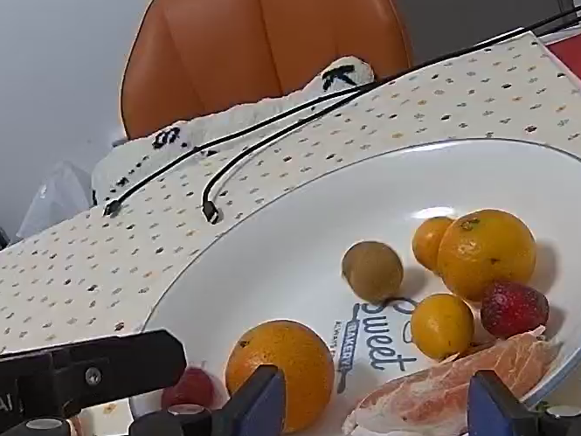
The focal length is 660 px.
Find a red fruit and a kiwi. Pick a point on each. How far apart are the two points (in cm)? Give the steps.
Red fruit: at (512, 309), depth ≈ 22.3 cm
Kiwi: at (371, 266), depth ≈ 28.2 cm
Offset in the image plane ≈ 5.1 cm
Depth offset = 28.2 − 22.3 = 5.9 cm
Total distance = √(offset in the image plane² + depth offset²) = √(5.1² + 5.9²) = 7.8 cm
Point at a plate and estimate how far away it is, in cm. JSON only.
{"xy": [274, 266], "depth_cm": 32.3}
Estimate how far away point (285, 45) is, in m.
0.92
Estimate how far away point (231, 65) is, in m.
0.95
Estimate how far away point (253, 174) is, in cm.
50.7
